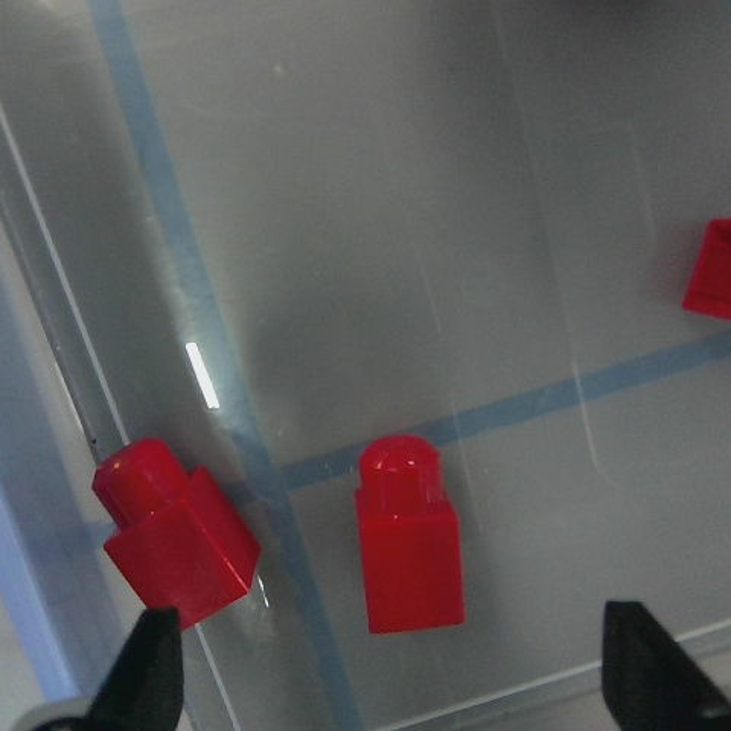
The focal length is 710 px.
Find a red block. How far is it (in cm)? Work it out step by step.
Pixel: (408, 518)
Edge pixels: (399, 436), (419, 628)
Apparent span = √((419 − 399)² + (628 − 436)²) = 193 px
Real span ≈ 6.1 cm
Distance from the camera = focal length × real span ÷ apparent span = 710 × 6.1 ÷ 193 = 22.4 cm
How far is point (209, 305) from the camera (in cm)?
24.1
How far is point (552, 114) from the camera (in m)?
0.233
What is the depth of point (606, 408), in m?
0.252
